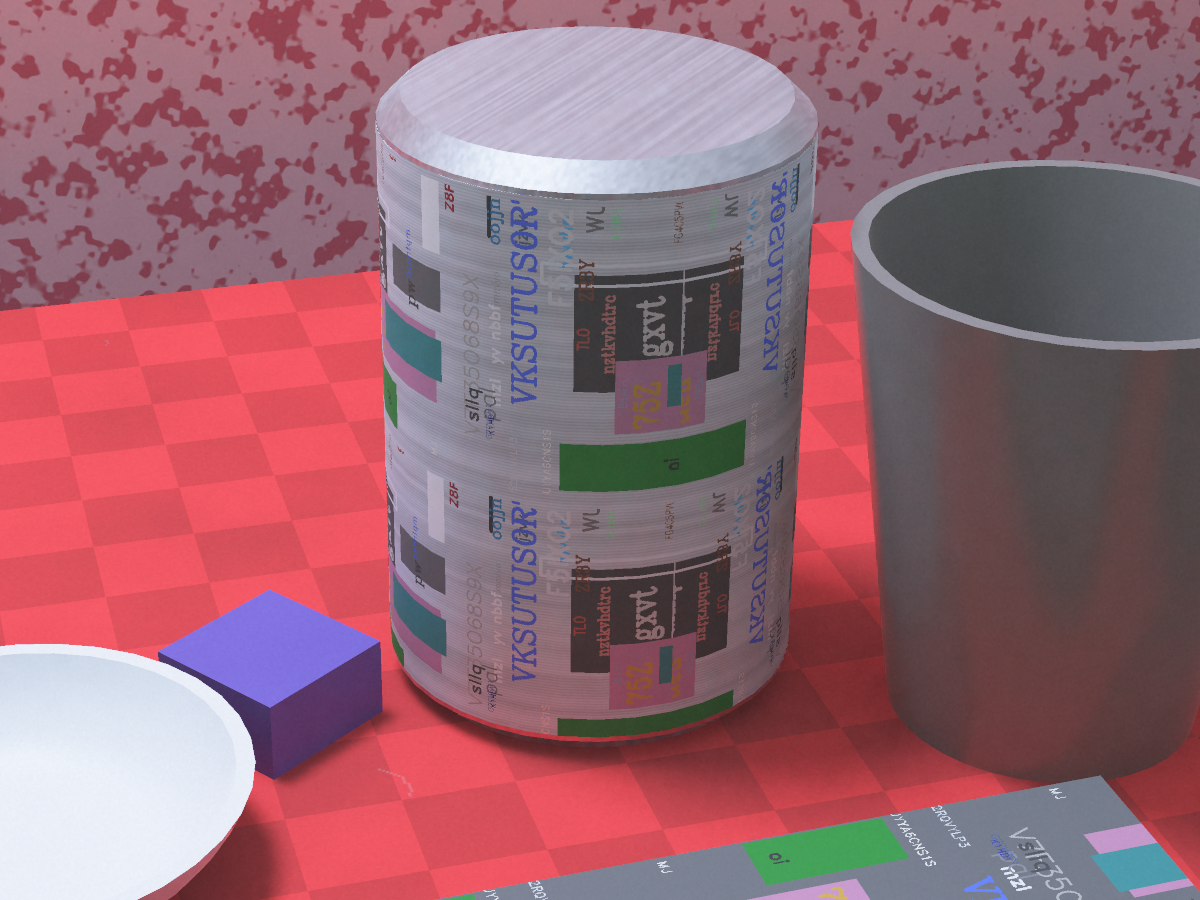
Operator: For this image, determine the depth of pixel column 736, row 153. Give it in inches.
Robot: 15.4
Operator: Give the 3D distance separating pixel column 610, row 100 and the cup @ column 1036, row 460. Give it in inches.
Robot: 3.6
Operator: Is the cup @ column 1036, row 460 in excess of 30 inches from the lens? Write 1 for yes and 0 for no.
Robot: 0
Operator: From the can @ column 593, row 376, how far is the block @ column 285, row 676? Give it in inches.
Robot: 3.1
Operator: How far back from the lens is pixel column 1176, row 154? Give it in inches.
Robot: 30.4
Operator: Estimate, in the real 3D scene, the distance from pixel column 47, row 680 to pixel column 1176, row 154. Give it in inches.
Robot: 18.2
